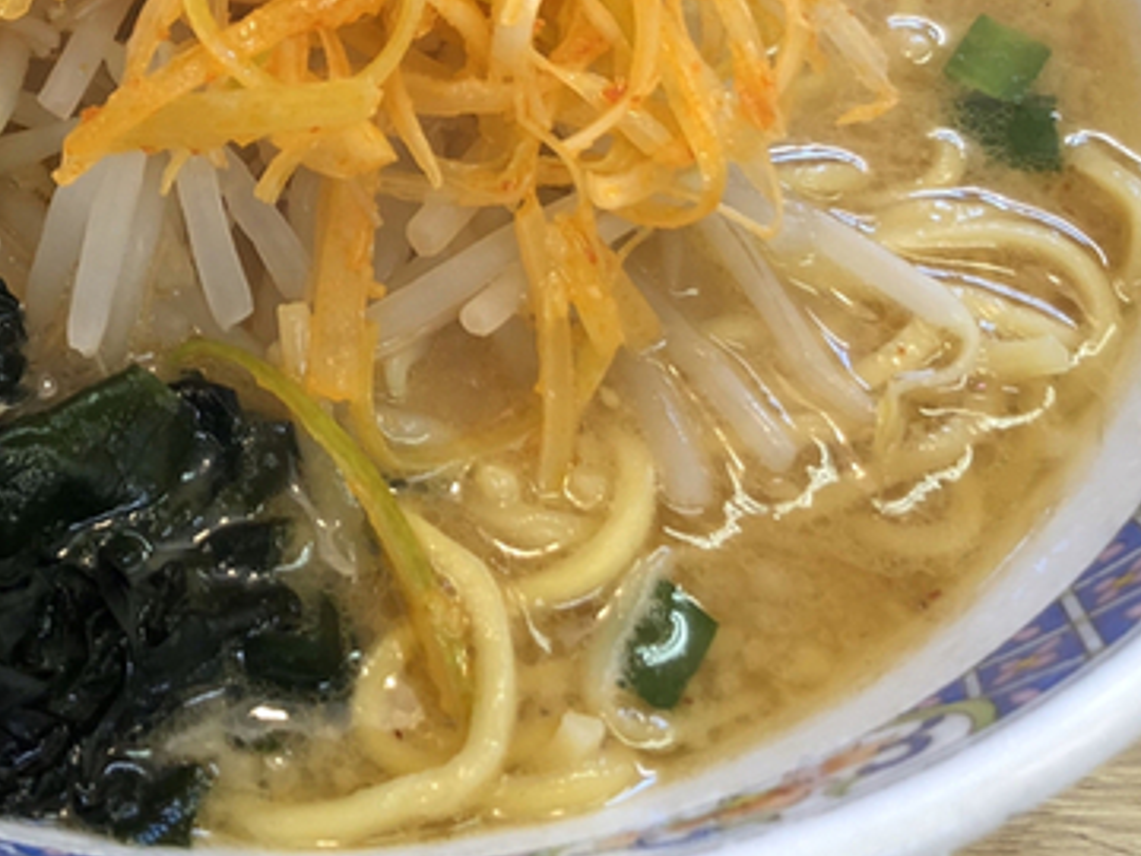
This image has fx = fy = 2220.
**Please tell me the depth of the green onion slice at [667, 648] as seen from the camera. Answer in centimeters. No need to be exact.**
20 cm

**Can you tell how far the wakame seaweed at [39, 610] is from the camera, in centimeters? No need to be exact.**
19 cm

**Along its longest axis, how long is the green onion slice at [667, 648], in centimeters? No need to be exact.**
1 cm

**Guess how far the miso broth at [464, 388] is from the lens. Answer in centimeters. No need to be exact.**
22 cm

